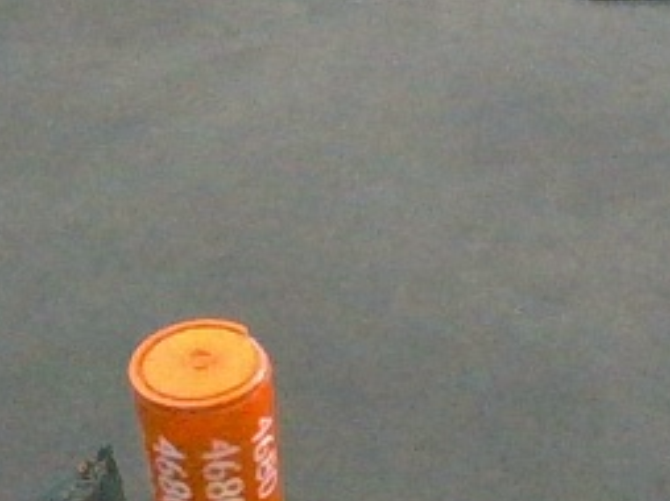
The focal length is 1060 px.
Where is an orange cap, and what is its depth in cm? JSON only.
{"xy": [204, 446], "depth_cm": 34.1}
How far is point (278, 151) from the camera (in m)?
0.69
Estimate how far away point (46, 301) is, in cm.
52.6
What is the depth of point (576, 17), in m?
0.94
